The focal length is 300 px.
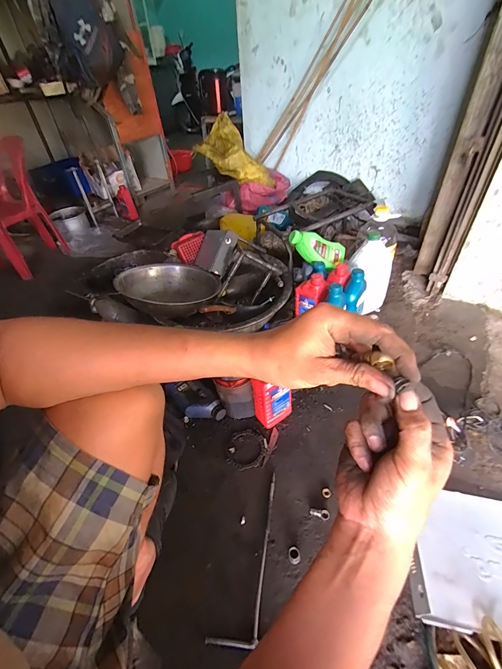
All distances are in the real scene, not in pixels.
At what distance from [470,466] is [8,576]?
882mm

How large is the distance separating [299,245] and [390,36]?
3.416ft

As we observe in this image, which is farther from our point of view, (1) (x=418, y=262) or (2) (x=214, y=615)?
(1) (x=418, y=262)

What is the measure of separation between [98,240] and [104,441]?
5.988ft

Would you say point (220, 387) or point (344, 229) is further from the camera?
point (344, 229)

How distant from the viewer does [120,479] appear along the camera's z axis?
317 millimetres

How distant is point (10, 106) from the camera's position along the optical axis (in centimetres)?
191.7

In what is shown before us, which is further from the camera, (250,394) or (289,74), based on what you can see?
(289,74)

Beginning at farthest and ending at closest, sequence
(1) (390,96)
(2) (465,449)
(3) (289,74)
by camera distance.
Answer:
1. (3) (289,74)
2. (1) (390,96)
3. (2) (465,449)

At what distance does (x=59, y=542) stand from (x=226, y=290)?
3.021 feet

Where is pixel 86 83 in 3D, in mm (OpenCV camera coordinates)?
(-878, -1342, 1590)

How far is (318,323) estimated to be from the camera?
10.37 inches

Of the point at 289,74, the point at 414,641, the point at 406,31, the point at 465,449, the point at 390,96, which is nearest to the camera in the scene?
the point at 414,641

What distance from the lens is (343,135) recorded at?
1570 mm

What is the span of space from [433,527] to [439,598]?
0.389 feet

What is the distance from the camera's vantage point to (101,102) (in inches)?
65.78

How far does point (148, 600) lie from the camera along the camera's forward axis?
608mm

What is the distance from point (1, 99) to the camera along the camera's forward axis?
6.224ft

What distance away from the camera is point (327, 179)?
5.683 ft

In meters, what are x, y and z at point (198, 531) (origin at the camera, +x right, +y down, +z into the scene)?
(-0.121, 0.458, 0.691)

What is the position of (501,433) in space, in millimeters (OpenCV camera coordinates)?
(640, 252, 760)

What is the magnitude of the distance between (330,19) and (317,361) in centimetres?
181.6

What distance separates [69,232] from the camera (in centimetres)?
184.0
